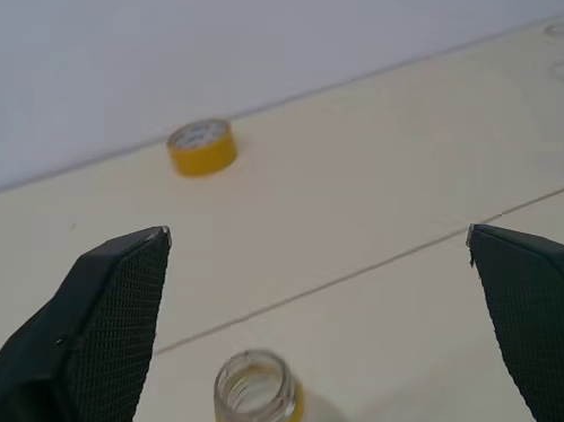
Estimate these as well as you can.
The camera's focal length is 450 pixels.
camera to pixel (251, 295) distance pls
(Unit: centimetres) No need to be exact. 37 centimetres
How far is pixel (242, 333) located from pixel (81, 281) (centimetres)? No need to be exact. 28 centimetres
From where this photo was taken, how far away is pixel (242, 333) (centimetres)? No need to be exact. 34 centimetres
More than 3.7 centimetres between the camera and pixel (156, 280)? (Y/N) Y
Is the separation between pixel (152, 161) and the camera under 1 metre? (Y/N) Y
